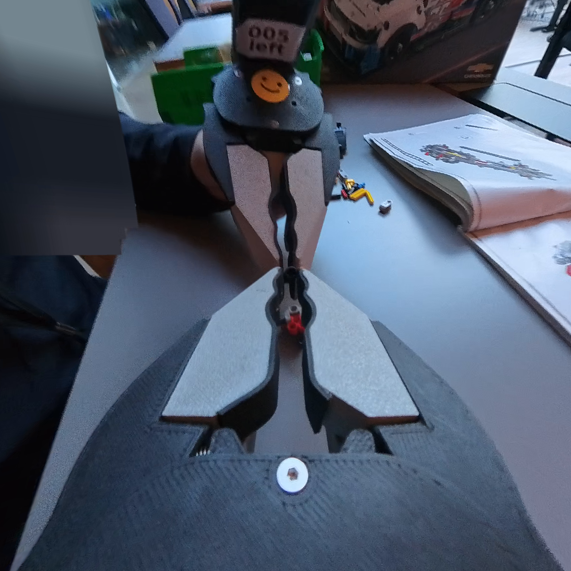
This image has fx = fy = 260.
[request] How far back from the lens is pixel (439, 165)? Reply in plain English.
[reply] I'd say 12.3 inches.
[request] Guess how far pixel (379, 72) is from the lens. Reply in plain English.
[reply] Around 23.4 inches.
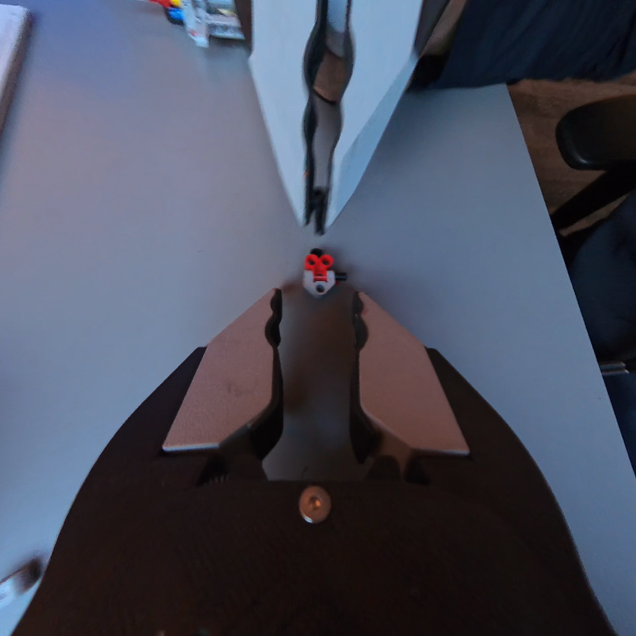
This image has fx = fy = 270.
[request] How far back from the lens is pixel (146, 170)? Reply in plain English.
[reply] I'd say 6.5 inches.
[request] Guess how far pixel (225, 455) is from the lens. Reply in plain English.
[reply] Around 2.5 inches.
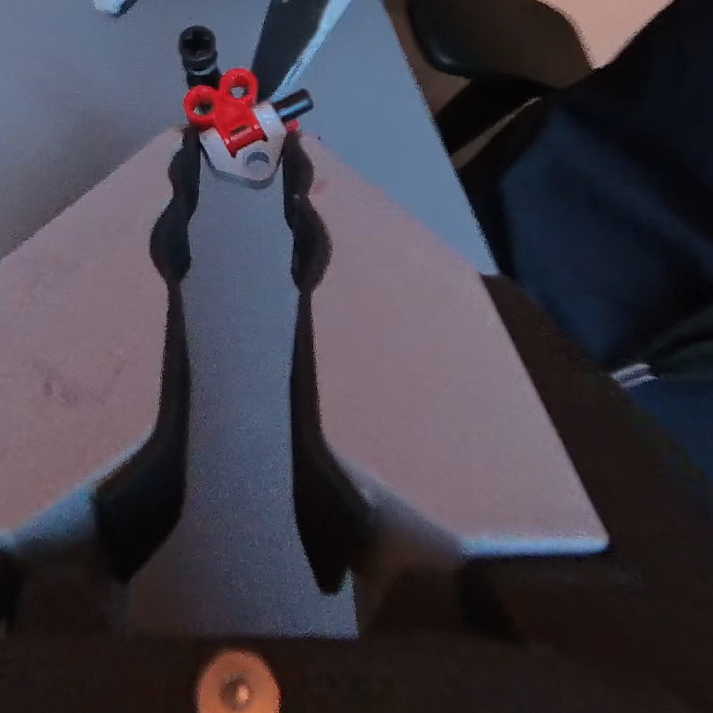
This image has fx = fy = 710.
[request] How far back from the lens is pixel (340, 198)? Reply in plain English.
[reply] I'd say 4.2 inches.
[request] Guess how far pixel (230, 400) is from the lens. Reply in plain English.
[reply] Around 7.4 inches.
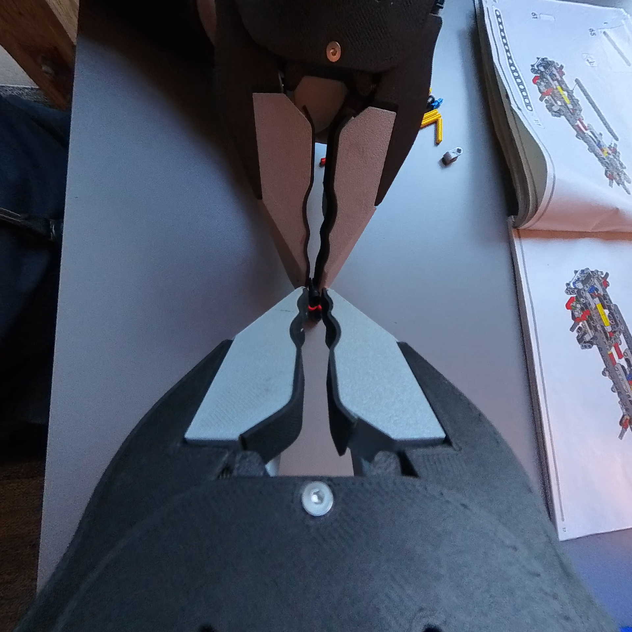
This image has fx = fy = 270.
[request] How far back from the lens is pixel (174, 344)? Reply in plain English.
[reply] I'd say 7.6 inches.
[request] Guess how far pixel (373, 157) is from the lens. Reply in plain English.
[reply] Around 5.0 inches.
